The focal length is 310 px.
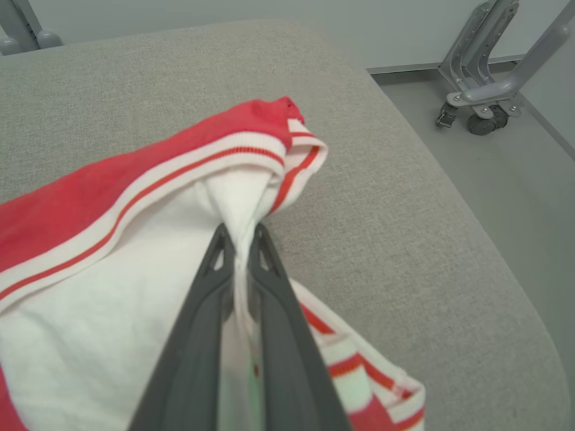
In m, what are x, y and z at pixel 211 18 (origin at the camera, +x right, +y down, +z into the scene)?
(-0.148, -0.390, 0.574)

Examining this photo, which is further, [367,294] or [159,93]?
[159,93]

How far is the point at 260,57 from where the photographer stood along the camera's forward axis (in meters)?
0.304

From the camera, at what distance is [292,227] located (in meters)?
0.212

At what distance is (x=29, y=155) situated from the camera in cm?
20.5

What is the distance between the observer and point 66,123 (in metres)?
0.226

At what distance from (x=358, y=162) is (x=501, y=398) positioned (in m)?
0.172

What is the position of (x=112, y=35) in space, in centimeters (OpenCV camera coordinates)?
(-33.5, -34.8, 53.1)

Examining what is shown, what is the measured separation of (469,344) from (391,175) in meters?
0.125

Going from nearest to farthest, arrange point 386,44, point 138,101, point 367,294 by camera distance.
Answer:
point 367,294, point 138,101, point 386,44

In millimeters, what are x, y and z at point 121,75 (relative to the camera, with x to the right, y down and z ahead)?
(-157, -135, 268)

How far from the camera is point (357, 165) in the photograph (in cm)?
24.8

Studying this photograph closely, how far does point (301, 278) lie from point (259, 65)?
0.708 ft

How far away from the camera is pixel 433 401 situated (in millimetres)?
170

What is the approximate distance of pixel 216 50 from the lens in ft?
0.996

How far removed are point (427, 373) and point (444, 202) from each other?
0.404 feet

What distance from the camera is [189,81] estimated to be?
27.1cm

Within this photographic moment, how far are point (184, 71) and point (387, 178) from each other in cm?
20.9

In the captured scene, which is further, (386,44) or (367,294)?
(386,44)

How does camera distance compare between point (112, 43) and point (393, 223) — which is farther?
point (112, 43)

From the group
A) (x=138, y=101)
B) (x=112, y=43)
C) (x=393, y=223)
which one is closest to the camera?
(x=393, y=223)

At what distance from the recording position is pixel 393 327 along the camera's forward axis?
19.1cm

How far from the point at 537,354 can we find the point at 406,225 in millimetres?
104
